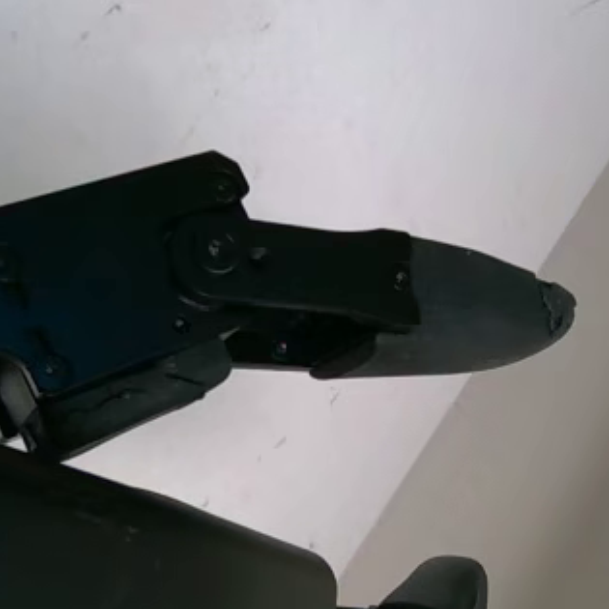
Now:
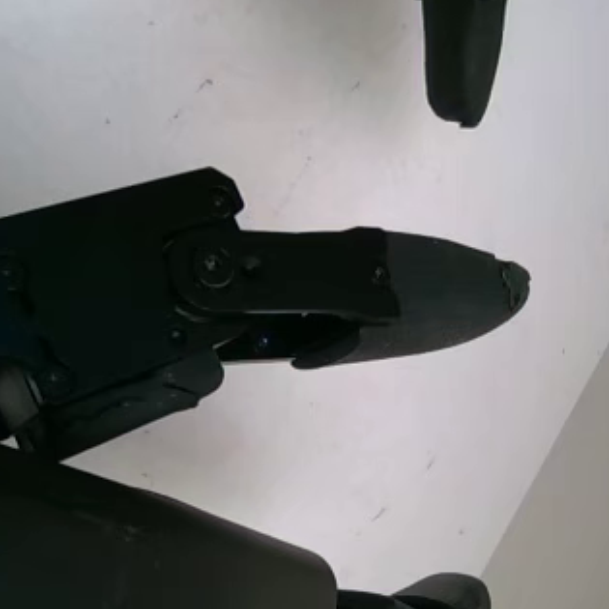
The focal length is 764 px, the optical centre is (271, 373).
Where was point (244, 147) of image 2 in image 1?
[153, 77]
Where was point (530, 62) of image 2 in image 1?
[445, 22]
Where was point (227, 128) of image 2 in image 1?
[135, 55]
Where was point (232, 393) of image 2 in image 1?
hidden
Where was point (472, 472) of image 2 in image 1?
[380, 416]
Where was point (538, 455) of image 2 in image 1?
[447, 406]
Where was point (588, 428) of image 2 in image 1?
[496, 384]
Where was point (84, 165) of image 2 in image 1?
out of view
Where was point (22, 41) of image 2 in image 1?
out of view
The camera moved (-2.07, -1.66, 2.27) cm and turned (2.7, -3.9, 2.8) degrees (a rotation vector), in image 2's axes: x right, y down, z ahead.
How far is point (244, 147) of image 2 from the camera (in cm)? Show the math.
Same point in image 1: (153, 77)
Lens distortion: small
With the camera's turn undone = (153, 77) rotated by (-2.7, 3.9, -2.8) degrees = (194, 125)
Disparity in x = 194 - 244 = -50 px
Pixels from centre = 194 - 271 = -77 px
Depth = (focal length × move right - pixels from centre × move ahead) / disparity = (764 × (-2.07) - (-77) × 2.27) / (-50) = (-1581.48 - (-174.79)) / (-50) = -1406.69 / (-50) = 28.1 cm
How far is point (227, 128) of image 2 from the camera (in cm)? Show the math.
Same point in image 1: (135, 55)
Lens distortion: small
With the camera's turn undone = (135, 55) rotated by (-2.7, 3.9, -2.8) degrees = (176, 105)
Disparity in x = 176 - 227 = -51 px
Pixels from centre = 176 - 271 = -95 px
Depth = (focal length × move right - pixels from centre × move ahead) / disparity = (764 × (-2.07) - (-95) × 2.27) / (-51) = (-1581.48 - (-215.65)) / (-51) = -1365.83 / (-51) = 26.8 cm
